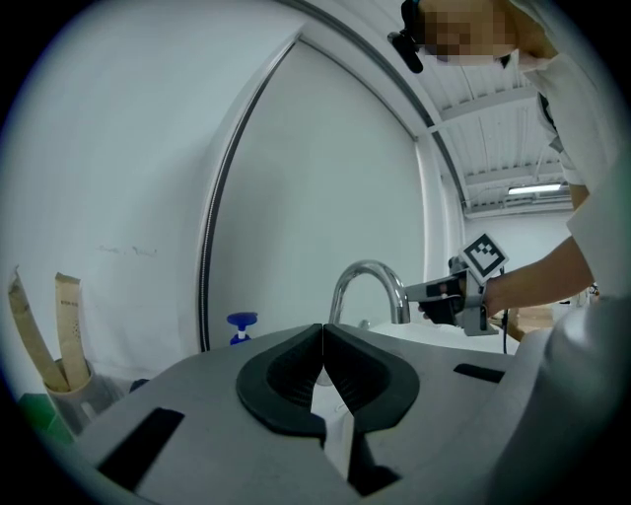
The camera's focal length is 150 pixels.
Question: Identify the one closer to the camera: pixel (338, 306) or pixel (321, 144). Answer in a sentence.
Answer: Of pixel (338, 306) and pixel (321, 144), the shallower in depth is pixel (338, 306).

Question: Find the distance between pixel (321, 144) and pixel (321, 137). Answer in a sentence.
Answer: The straight-line distance between pixel (321, 144) and pixel (321, 137) is 3.9 cm.

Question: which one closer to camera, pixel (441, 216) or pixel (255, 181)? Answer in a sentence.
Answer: Of pixel (255, 181) and pixel (441, 216), the one nearer the lens is pixel (255, 181).

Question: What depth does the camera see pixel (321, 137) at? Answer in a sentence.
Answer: The camera sees pixel (321, 137) at a depth of 52.8 cm.

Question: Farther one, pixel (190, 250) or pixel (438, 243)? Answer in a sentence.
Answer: Between pixel (190, 250) and pixel (438, 243), the more distant from the lens is pixel (438, 243).

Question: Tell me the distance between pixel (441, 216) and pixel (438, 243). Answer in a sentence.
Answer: As the crow flies, pixel (441, 216) to pixel (438, 243) is 25.9 cm.

